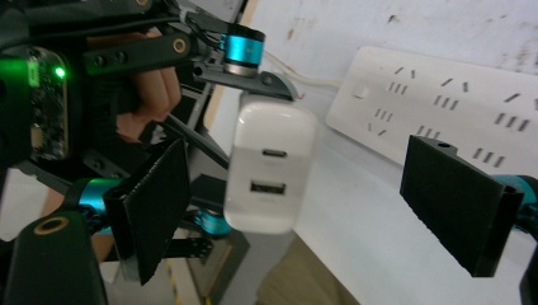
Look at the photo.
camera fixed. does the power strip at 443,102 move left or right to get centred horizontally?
left

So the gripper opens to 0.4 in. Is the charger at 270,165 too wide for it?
yes

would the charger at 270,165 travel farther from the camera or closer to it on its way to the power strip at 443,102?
farther

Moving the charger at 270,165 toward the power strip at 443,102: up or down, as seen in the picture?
up

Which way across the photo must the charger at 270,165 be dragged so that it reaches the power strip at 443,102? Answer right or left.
right

